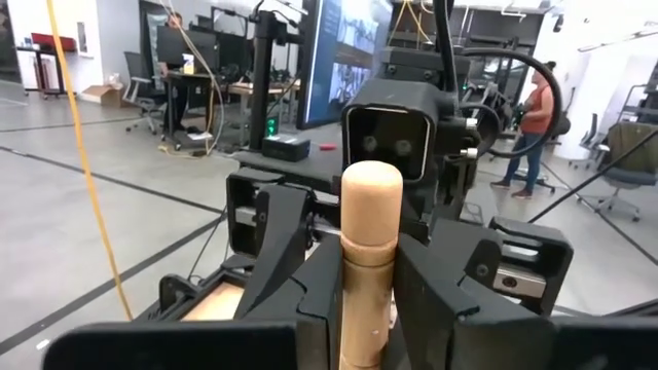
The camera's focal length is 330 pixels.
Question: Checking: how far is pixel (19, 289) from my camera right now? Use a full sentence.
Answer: In camera coordinates, pixel (19, 289) has a depth of 1.67 m.

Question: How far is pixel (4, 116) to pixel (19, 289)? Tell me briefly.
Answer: Straight-line distance, pixel (4, 116) to pixel (19, 289): 4.08 m.

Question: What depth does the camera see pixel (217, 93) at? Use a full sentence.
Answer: Measured from the camera, pixel (217, 93) is 4.31 m away.

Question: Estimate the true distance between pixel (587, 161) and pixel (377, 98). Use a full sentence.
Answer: A string stretched from pixel (587, 161) to pixel (377, 98) would measure 6.62 m.

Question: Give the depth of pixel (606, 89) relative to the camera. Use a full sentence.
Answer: From where the picture was taken, pixel (606, 89) is about 5.17 m away.

